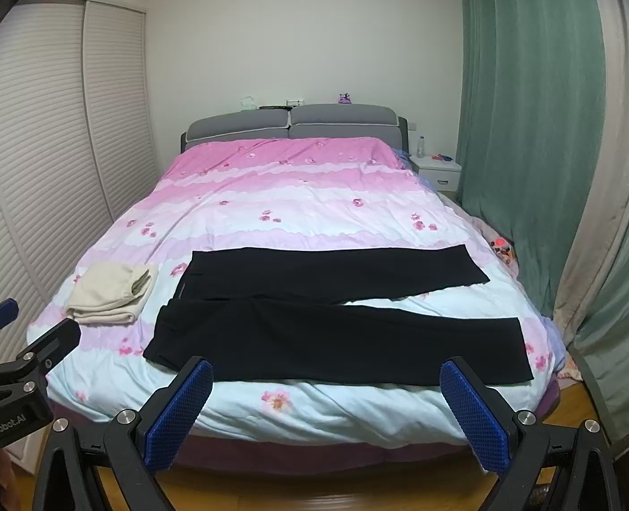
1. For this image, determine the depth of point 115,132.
161.6 cm
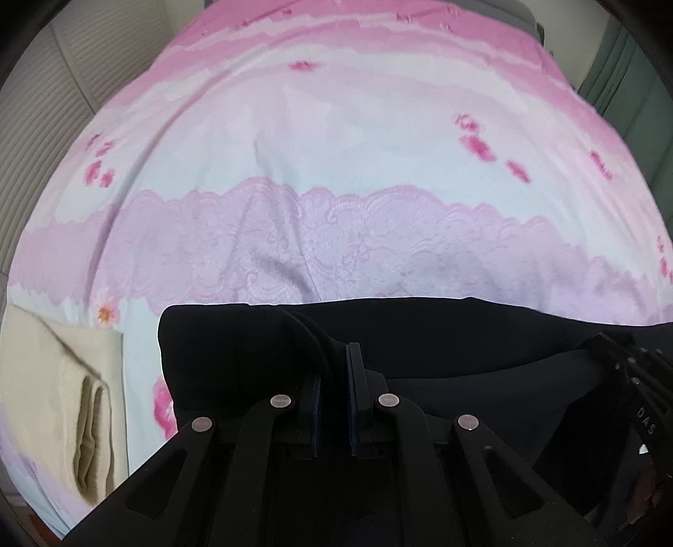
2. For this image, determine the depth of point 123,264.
21.7 cm
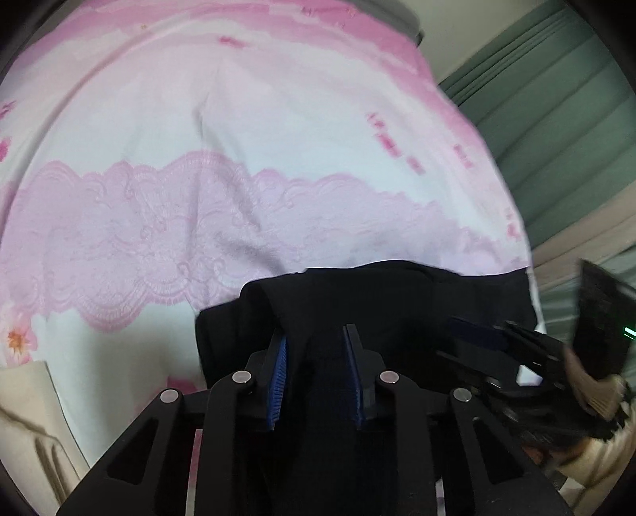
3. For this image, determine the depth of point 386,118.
32.7 cm
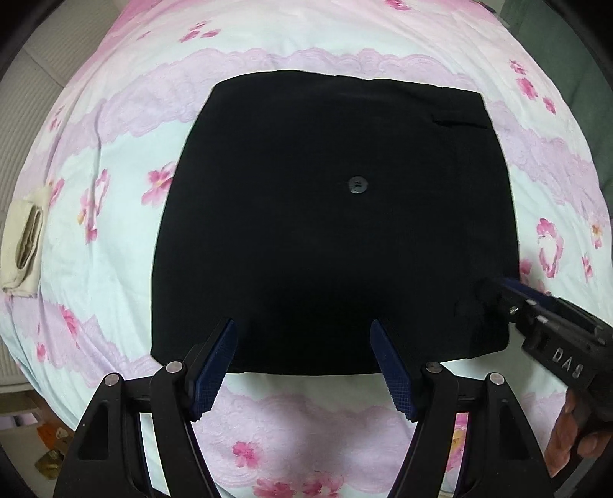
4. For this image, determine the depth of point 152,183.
20.0 cm
